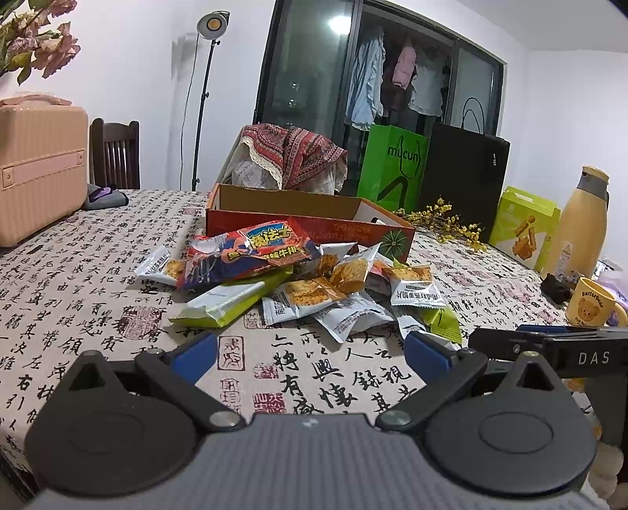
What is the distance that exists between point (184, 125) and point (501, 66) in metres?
3.047

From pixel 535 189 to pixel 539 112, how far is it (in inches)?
33.45

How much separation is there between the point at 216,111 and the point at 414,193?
1485mm

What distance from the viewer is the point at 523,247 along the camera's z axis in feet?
2.169

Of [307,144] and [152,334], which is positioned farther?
[307,144]

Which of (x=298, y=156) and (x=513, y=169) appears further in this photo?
(x=513, y=169)

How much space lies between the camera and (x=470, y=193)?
0.771 metres

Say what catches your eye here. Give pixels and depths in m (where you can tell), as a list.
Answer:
- open red cardboard box (306,216)
- pink case (39,169)
- green bag (393,169): 0.779 m

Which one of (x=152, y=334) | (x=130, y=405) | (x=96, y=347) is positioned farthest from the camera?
(x=152, y=334)

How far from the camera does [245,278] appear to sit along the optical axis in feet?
1.029

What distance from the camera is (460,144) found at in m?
0.747

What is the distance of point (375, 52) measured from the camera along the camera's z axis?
7.628ft

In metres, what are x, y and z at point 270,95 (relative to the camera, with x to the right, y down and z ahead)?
(-0.310, -1.238, 1.935)

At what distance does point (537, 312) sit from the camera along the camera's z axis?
39.2 centimetres

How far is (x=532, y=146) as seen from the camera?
216.4 centimetres

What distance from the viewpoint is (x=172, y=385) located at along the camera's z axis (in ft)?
0.233

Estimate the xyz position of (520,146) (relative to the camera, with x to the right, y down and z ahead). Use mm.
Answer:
(2115, -1172, 2260)

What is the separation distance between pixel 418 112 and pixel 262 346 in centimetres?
343.6
